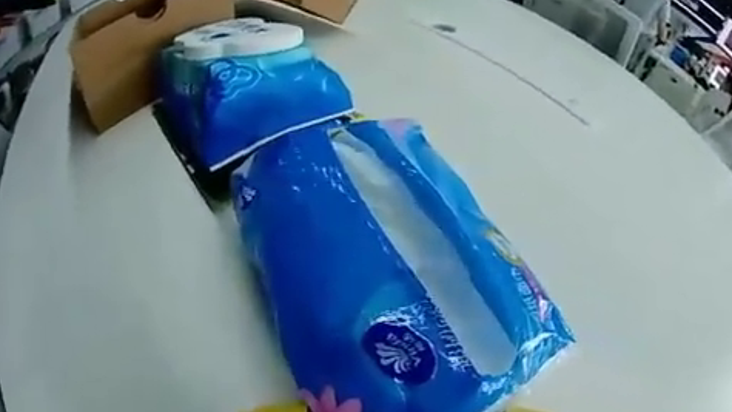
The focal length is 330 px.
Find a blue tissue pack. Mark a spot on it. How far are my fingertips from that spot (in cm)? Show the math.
Where the fingertips would meet: at (433, 387), depth ≈ 12.8 cm
Blue tissue pack: at (413, 318), depth ≈ 8.6 cm
Ahead = object depth - fingertip depth = 8.6 - 12.8 = -4.2 cm
Right of the fingertips ≈ -0.9 cm
Down from the fingertips ≈ -3.8 cm
Total distance = sqrt(ahead^2 + right^2 + down^2) = sqrt((-4.2)^2 + (-0.9)^2 + (-3.8)^2) = 5.7 cm
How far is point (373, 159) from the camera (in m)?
0.11
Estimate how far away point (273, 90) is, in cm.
14.4
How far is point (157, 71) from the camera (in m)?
0.18
